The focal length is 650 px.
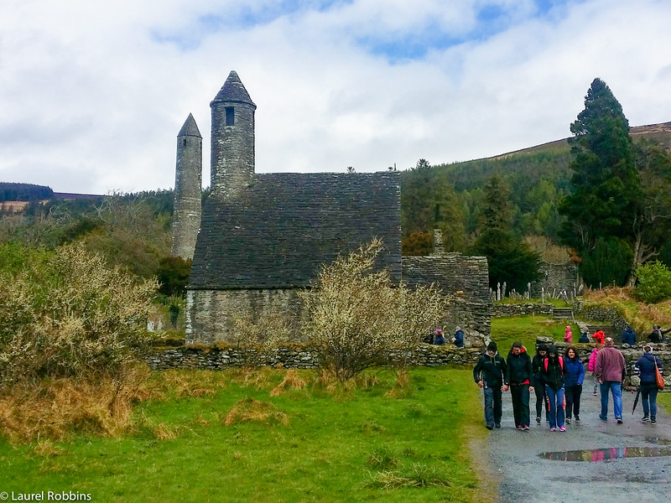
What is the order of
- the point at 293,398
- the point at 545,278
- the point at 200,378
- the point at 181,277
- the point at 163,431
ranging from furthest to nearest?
the point at 545,278 > the point at 181,277 > the point at 200,378 > the point at 293,398 > the point at 163,431

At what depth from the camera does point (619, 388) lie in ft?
41.6

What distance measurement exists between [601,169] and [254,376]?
38.3m

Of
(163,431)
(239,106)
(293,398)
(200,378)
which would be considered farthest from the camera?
(239,106)

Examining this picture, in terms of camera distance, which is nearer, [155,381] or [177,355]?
[155,381]

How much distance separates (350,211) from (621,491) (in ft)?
66.3

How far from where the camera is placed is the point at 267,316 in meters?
23.2

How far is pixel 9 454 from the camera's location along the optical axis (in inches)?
376

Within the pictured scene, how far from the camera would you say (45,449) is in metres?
9.54

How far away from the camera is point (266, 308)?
2458cm

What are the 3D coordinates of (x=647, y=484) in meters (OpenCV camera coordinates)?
(3.88, 2.89, 8.03)

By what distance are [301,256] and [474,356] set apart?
8.36 meters

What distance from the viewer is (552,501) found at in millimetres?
7367

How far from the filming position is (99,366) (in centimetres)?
1448

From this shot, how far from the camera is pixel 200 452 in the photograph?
9812 mm

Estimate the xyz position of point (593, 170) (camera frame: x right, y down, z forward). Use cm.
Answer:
(1920, -603, 4812)

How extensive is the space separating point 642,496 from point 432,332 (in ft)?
54.4

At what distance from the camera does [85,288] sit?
49.9 feet

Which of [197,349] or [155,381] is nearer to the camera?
[155,381]

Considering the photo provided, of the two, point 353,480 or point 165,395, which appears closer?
point 353,480

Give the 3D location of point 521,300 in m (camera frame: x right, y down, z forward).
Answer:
(12.16, 3.21, 42.31)

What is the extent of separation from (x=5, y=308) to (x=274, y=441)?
274 inches

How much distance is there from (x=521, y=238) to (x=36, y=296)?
59.5m
